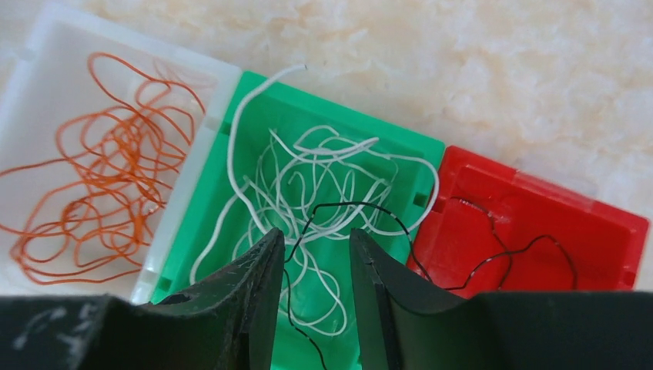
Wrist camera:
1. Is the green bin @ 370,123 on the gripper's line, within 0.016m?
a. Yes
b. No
b
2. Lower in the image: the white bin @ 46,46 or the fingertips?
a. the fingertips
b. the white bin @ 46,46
a
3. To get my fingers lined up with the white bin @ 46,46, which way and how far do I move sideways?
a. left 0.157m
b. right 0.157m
a
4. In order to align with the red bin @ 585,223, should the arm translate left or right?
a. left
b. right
b
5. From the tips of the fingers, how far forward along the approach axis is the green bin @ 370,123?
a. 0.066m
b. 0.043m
a
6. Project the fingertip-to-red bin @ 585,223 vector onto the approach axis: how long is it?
0.025m
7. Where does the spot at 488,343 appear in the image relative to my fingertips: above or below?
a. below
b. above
a
